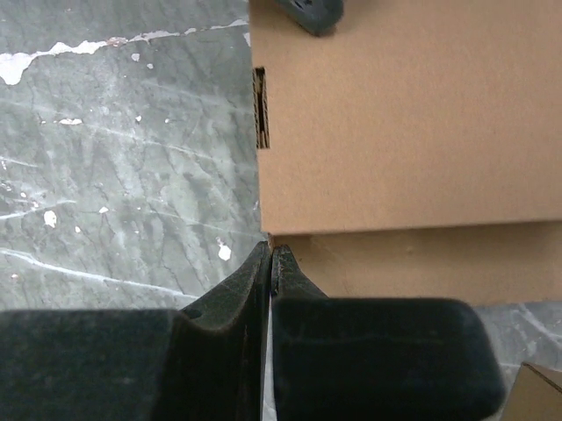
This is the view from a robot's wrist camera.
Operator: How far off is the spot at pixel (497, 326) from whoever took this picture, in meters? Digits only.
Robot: 0.19
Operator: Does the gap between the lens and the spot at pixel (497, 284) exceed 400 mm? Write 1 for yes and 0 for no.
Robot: 0
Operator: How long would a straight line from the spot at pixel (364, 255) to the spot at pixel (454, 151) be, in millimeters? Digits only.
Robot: 66
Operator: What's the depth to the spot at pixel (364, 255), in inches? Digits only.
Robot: 7
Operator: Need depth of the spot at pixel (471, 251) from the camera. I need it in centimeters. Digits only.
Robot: 18
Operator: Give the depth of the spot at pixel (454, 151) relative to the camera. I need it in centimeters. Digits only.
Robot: 13
